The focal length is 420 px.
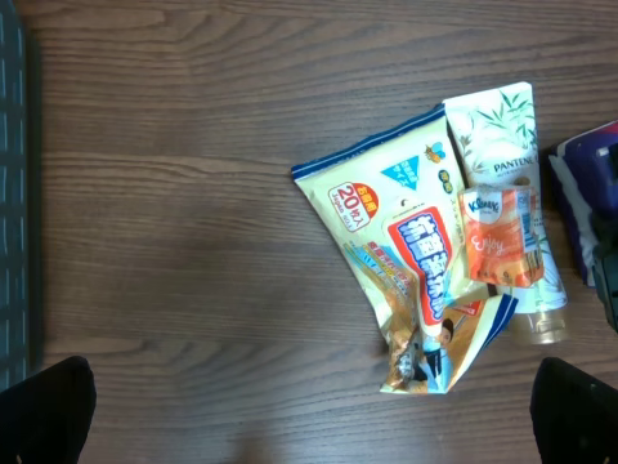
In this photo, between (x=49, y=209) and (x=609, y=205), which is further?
(x=49, y=209)

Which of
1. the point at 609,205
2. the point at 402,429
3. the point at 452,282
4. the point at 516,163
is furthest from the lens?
the point at 402,429

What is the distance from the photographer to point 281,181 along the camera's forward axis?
0.362 meters

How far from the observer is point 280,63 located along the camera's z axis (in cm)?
35.7

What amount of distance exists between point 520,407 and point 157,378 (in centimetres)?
33.0

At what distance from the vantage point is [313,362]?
1.222ft

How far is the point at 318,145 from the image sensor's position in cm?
36.2

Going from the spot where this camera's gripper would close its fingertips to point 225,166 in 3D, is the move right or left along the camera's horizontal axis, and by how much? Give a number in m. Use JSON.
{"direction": "left", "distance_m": 0.070}

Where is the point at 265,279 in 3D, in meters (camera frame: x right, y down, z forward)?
(-0.038, 0.041, 0.366)

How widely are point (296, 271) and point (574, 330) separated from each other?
0.850 ft

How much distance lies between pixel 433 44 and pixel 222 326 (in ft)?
1.006

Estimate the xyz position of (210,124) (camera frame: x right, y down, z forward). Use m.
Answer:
(-0.085, -0.092, 0.358)

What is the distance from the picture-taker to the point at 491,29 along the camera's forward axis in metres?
0.362

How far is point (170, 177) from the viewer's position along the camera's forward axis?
0.359 meters

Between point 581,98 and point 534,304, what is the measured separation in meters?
0.190

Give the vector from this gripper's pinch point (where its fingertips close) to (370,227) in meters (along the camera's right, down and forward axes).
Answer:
(0.049, -0.037, 0.227)

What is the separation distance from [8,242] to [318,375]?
10.44 inches

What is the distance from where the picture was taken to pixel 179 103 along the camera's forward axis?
35.6cm

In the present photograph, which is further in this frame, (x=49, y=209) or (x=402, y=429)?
(x=402, y=429)

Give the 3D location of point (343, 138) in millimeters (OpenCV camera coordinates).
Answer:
(29, -81, 363)

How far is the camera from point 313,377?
0.373m

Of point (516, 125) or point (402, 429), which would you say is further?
point (402, 429)

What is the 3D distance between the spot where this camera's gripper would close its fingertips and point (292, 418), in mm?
310

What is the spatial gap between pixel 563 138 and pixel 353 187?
0.199 meters

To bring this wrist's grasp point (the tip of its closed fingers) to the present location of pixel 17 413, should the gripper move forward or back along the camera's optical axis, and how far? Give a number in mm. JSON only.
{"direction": "back", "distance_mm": 23}

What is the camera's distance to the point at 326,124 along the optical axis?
1.186 feet

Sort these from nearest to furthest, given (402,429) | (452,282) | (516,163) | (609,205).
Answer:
(609,205) < (516,163) < (452,282) < (402,429)
